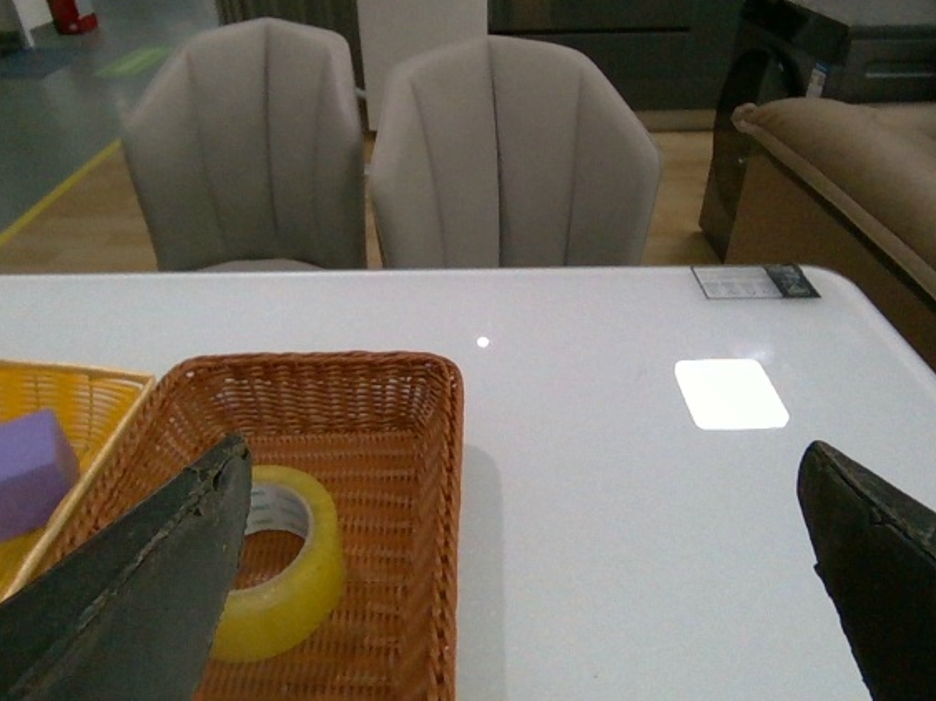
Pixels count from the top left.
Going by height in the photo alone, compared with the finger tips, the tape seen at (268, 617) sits lower.
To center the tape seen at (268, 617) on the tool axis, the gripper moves 0.123 metres left and 0.268 metres down.
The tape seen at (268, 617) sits 0.336 metres from the gripper's fingertips.
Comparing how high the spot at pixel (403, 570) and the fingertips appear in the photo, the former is lower.
